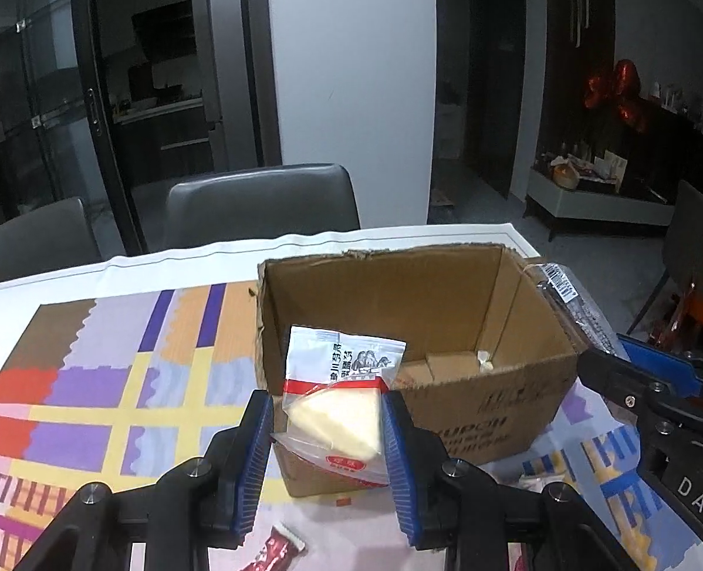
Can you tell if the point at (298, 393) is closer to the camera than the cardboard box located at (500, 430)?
Yep
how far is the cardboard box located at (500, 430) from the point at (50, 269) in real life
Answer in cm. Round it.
About 93 cm
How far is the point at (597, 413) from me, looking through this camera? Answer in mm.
About 332 mm
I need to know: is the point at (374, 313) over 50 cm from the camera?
Nope
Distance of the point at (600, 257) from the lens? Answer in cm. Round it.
About 204 cm
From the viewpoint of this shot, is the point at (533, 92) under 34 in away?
Nope
